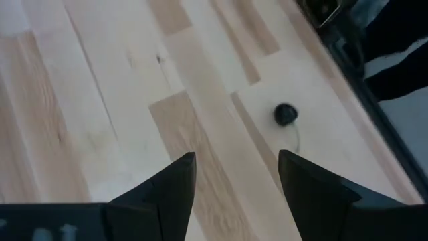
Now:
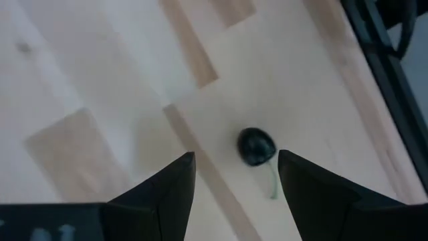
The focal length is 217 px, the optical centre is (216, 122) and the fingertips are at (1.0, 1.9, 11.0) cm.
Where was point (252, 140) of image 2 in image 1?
[283, 109]
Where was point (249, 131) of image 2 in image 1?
[281, 105]
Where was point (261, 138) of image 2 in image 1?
[288, 108]
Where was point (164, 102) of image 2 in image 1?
[230, 91]
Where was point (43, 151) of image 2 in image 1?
[158, 114]
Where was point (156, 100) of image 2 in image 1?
[226, 89]
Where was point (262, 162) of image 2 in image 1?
[289, 121]
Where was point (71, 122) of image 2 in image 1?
[176, 98]
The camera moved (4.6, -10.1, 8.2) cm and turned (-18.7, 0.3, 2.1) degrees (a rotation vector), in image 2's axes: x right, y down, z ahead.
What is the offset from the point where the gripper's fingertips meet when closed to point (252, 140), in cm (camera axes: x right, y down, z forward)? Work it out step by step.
In image 1: (283, 109)
Lens distortion: small
With the camera's turn undone = (283, 109) rotated by (18.7, -0.3, -2.1) degrees = (285, 31)
Disparity in y = 31 - 140 = -109 px
Pixels from centre = 31 - 122 = -91 px
Depth = (focal length * move down - pixels from centre * move ahead) / disparity = (217 * (-10.1) - (-91) * 8.2) / (-109) = (-2191.7 - (-746.2)) / (-109) = -1445.5 / (-109) = 13.3 cm
Right of the camera = (x - centre x) * depth / focal length = (252 - 216) * 13.3 / 217 = 2.2 cm
Down from the camera = (y - centre y) * depth / focal length = (140 - 122) * 13.3 / 217 = 1.1 cm
Offset = (right, down, depth) - fingertips = (2.2, 1.1, 13.3) - (1.0, 1.9, 11.0) = (1.2, -0.8, 2.3) cm
If I closed now, would that point be between the fingertips? no
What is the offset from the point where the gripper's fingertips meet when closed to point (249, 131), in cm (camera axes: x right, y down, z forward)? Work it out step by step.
In image 1: (281, 105)
Lens distortion: small
With the camera's turn undone = (281, 105) rotated by (18.7, -0.3, -2.1) degrees = (283, 27)
Disparity in y = 27 - 131 = -104 px
Pixels from centre = 27 - 122 = -95 px
Depth = (focal length * move down - pixels from centre * move ahead) / disparity = (217 * (-10.1) - (-95) * 8.2) / (-104) = (-2191.7 - (-779)) / (-104) = -1412.7 / (-104) = 13.6 cm
Right of the camera = (x - centre x) * depth / focal length = (249 - 216) * 13.6 / 217 = 2.1 cm
Down from the camera = (y - centre y) * depth / focal length = (131 - 122) * 13.6 / 217 = 0.6 cm
Offset = (right, down, depth) - fingertips = (2.1, 0.6, 13.6) - (1.0, 1.9, 11.0) = (1.1, -1.3, 2.6) cm
If I closed now, would that point be between the fingertips? no
